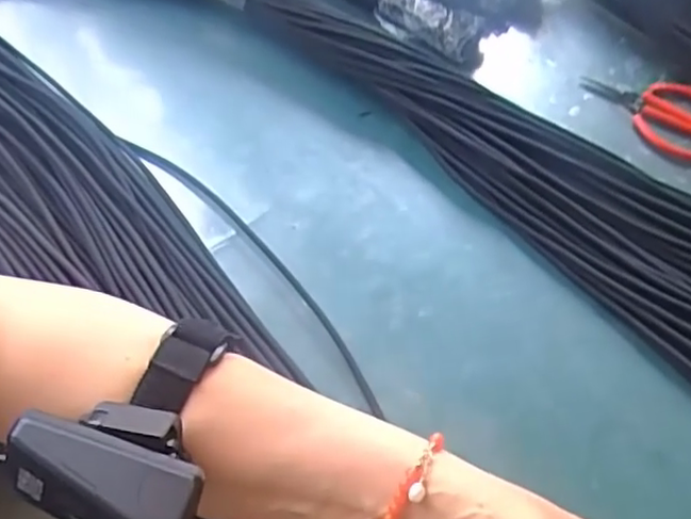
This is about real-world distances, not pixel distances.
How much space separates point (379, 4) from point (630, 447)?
1.260 ft

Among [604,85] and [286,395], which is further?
[604,85]

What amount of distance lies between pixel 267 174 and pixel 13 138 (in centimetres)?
16.0

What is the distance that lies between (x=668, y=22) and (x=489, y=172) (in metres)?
0.236

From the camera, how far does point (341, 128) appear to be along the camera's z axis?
19.15 inches

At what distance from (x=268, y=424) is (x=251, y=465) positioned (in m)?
0.018

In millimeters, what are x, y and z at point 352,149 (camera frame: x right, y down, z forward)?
(5, -76, 475)

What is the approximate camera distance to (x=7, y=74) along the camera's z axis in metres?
0.459

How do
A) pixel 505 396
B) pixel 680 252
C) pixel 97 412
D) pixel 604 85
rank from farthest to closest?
pixel 604 85 > pixel 680 252 > pixel 505 396 > pixel 97 412

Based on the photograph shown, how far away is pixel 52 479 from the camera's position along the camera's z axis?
24.1 centimetres

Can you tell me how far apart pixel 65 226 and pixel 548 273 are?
292 mm

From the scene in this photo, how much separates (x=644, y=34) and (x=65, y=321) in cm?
50.5

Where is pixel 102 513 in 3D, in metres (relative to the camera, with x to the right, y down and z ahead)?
(-0.083, 0.087, 0.238)

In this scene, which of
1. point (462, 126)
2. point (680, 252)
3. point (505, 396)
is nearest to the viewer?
point (505, 396)

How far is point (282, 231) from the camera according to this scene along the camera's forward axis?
0.424 m

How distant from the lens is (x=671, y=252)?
1.372 ft

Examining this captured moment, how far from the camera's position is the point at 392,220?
1.433 feet

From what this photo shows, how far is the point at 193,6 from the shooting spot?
1.861 ft

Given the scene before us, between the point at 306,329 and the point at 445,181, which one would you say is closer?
the point at 306,329

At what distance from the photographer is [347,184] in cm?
45.0

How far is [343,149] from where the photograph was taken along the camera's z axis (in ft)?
1.552

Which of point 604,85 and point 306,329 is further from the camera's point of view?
point 604,85

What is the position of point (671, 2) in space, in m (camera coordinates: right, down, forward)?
(0.263, -0.207, 0.548)
